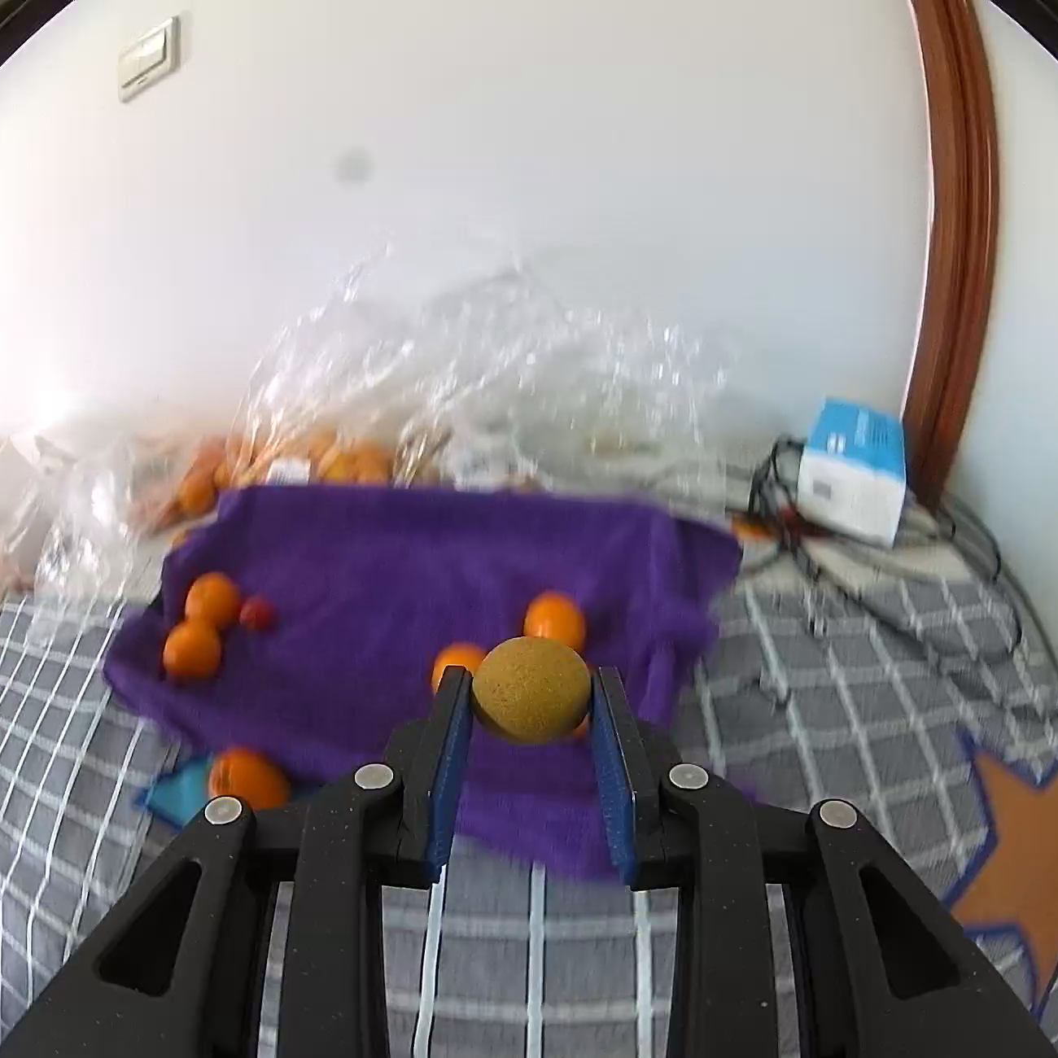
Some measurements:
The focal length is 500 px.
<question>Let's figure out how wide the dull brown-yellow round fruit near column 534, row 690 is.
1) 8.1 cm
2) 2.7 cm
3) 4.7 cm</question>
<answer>2</answer>
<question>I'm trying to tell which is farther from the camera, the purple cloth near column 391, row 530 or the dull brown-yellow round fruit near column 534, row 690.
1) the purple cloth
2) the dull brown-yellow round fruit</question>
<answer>1</answer>
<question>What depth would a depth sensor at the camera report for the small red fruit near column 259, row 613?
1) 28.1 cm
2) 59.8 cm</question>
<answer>1</answer>
